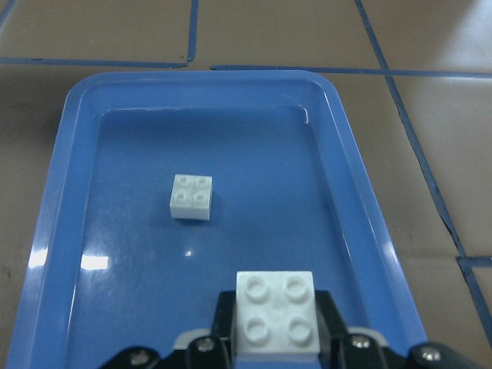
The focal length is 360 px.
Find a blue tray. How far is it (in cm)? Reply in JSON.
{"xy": [121, 276], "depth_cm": 27.3}
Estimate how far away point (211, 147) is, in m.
0.351
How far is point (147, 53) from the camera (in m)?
0.430
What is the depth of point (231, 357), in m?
0.122
